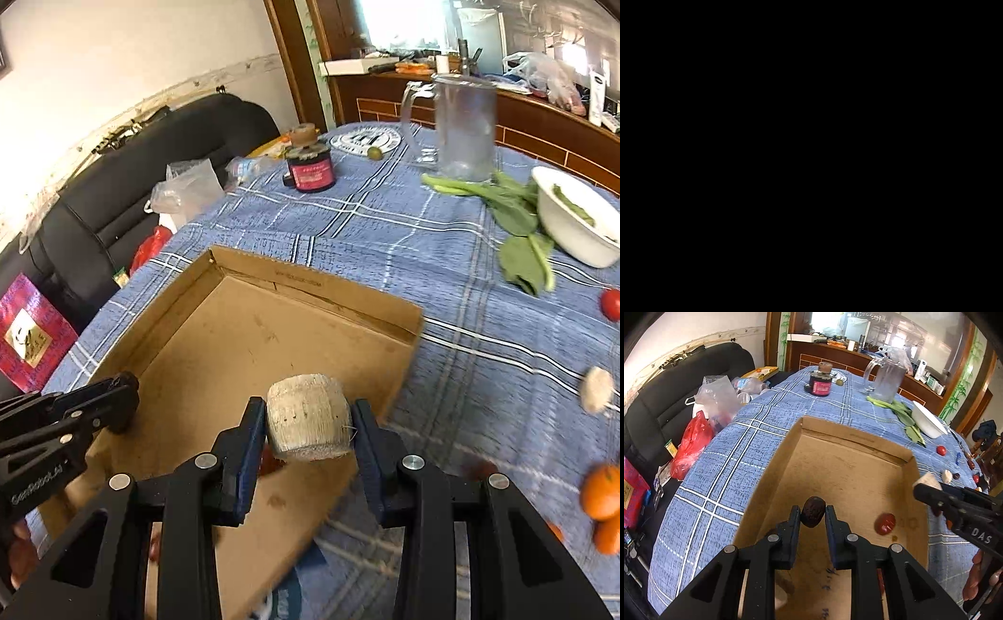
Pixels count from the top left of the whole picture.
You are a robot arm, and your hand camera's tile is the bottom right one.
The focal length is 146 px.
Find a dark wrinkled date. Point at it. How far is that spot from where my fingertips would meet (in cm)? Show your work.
Where the fingertips would meet: at (812, 509), depth ≈ 13.1 cm
Dark wrinkled date: at (813, 511), depth ≈ 11.4 cm
Ahead = object depth - fingertip depth = 11.4 - 13.1 = -1.7 cm
Right of the fingertips ≈ 0.1 cm
Down from the fingertips ≈ -0.2 cm
Distance = √(ahead² + right² + down²) = √((-1.7)² + 0.1² + (-0.2)²) = 1.7 cm
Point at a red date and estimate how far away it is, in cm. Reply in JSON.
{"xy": [884, 523], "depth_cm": 15.1}
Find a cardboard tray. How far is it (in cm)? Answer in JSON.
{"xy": [852, 437], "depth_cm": 22.3}
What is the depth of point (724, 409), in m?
0.51
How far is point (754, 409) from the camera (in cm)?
25.3
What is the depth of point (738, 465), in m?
0.19
